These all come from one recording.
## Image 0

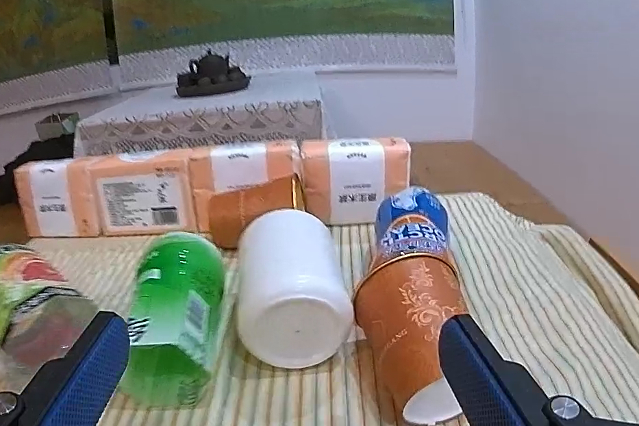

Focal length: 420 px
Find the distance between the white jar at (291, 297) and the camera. approximately 23.7 centimetres
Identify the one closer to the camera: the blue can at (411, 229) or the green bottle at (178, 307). the green bottle
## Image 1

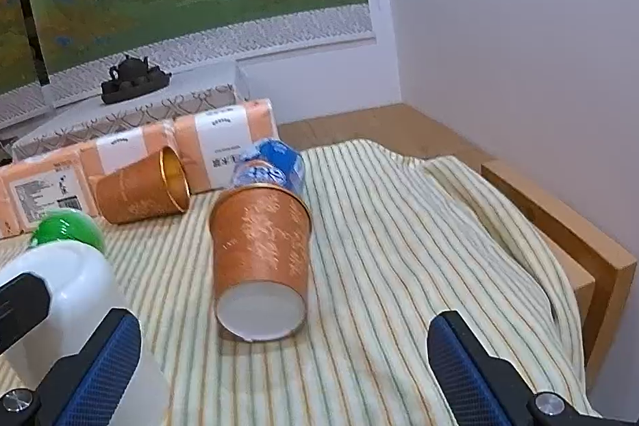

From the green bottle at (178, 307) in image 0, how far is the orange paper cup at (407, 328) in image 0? approximately 13.4 centimetres
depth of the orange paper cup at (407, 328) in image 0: approximately 21.6 centimetres
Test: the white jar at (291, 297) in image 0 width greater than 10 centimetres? no
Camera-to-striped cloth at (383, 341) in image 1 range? approximately 22.8 centimetres
